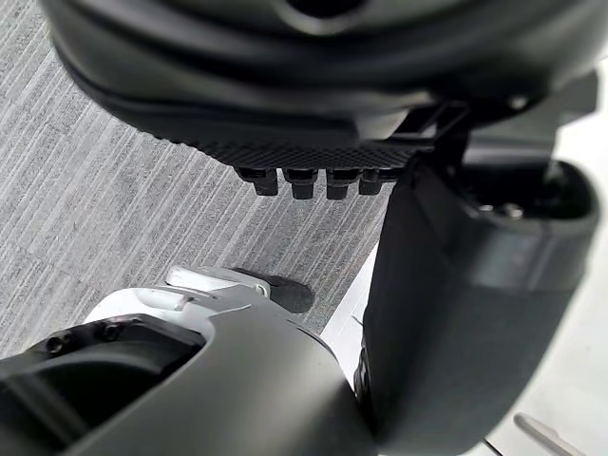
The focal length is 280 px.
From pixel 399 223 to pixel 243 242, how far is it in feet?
1.87

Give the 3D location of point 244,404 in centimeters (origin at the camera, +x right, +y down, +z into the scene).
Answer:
(-1.5, 3.4, 6.0)

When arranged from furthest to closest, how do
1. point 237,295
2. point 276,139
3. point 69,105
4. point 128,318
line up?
point 69,105 > point 237,295 > point 128,318 > point 276,139

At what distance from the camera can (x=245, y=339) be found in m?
0.09

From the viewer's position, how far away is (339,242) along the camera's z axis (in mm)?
636

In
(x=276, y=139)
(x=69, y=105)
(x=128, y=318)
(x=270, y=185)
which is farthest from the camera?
(x=69, y=105)

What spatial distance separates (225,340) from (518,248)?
7.3 centimetres

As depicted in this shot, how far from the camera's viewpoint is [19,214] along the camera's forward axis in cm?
53.8

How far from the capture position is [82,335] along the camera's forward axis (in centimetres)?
9.4

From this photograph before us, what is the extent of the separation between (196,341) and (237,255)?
53.0 cm

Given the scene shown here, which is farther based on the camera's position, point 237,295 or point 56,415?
point 237,295

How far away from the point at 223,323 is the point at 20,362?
0.165 feet

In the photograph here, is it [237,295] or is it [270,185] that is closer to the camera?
[270,185]

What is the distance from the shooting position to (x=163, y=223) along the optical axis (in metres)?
0.58

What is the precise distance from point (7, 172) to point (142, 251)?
0.938 feet

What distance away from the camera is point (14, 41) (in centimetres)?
51.2

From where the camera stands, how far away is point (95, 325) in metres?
0.10

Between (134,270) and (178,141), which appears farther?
(134,270)

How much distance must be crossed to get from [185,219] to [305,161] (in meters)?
0.57

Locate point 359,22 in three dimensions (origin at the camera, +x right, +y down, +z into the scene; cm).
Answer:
(0.6, -3.1, 3.9)

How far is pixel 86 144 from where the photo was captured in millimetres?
545

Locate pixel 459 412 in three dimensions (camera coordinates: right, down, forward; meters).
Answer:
(0.029, 0.034, 0.057)

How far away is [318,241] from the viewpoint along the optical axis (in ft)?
2.06
